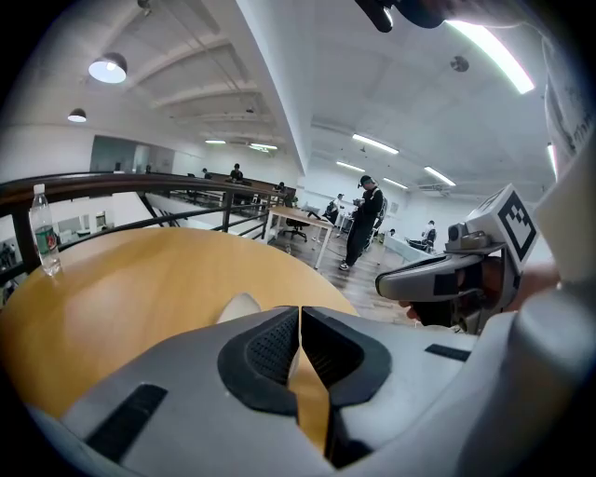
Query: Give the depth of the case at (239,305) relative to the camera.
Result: 0.25 m.
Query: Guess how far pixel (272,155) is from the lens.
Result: 5.44 m.
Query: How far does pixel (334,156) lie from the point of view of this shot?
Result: 5.32 m.
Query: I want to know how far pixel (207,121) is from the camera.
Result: 4.00 m.
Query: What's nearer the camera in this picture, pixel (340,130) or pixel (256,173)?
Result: Pixel (340,130).
